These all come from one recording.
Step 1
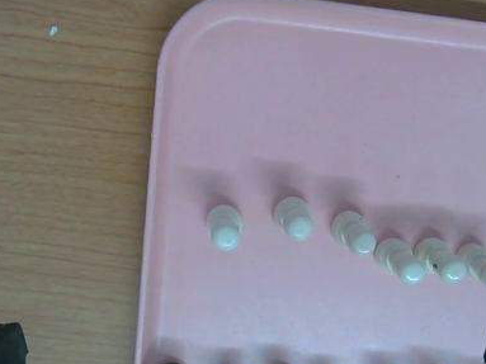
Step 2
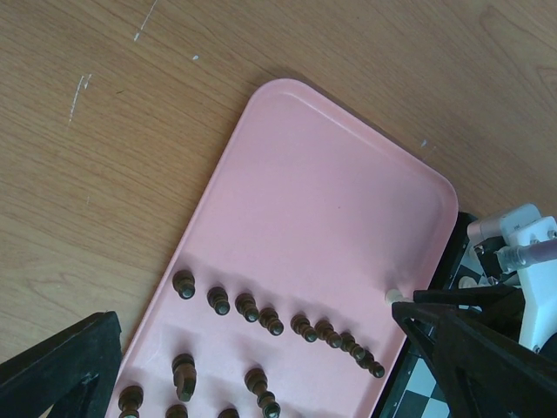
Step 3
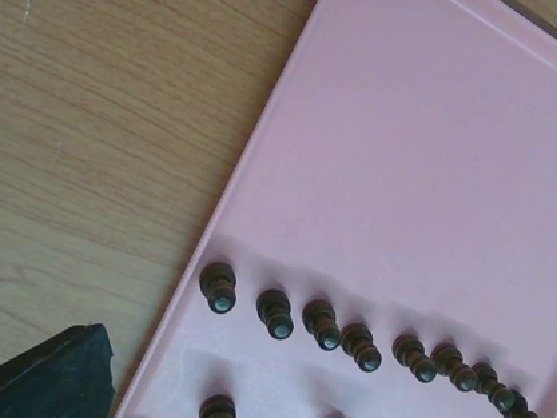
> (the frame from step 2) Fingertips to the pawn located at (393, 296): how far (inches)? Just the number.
9.5
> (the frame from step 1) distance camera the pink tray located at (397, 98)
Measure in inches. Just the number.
8.5
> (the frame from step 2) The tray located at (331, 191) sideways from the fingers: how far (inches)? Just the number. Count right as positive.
1.8
